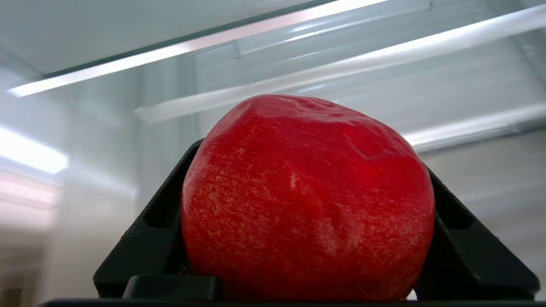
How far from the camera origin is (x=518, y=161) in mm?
304

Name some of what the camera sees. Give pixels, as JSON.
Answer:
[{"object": "apple", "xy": [307, 200]}]

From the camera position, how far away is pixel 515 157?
0.306m

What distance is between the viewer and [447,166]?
0.317 meters

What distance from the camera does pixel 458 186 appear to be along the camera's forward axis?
30.9 centimetres

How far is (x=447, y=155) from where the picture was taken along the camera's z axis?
320 mm

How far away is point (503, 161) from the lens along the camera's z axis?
306mm
